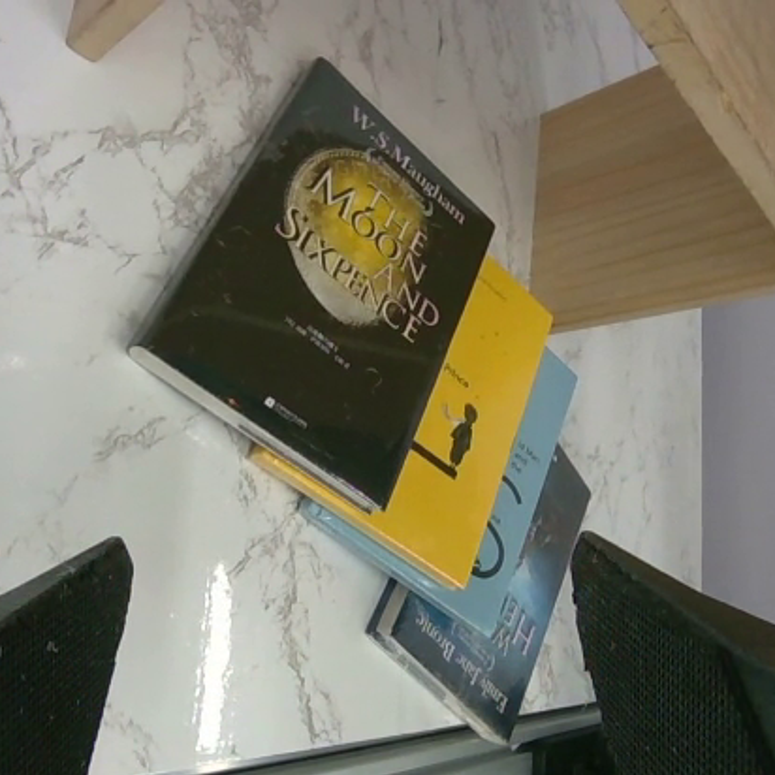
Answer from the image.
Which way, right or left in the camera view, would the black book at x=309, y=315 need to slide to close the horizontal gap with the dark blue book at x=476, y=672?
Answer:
right
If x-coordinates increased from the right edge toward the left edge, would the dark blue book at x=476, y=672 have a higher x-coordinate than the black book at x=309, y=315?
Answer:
no
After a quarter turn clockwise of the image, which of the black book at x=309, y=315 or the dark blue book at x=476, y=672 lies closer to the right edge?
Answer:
the black book
